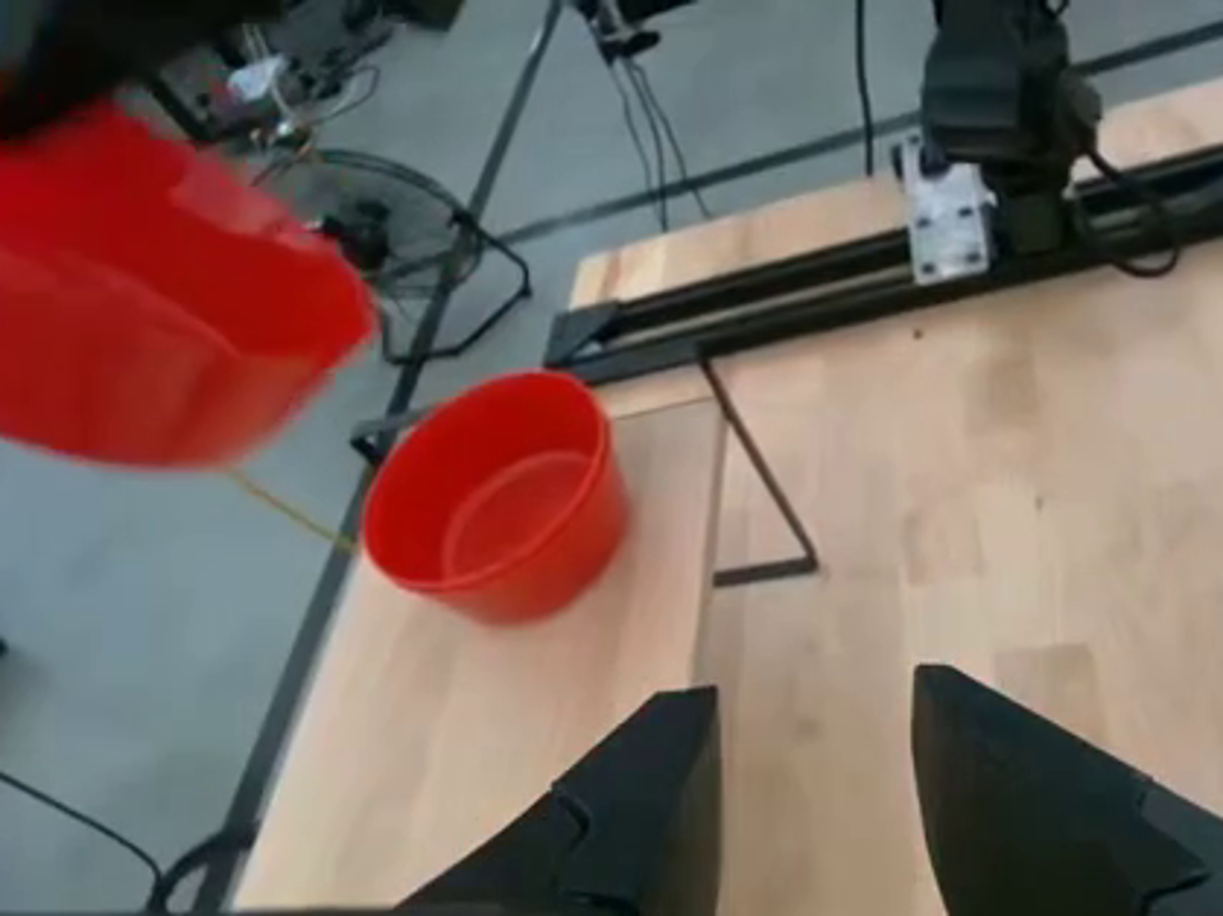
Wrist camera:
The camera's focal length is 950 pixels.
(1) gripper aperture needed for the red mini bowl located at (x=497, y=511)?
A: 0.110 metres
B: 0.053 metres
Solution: A: 0.110 metres
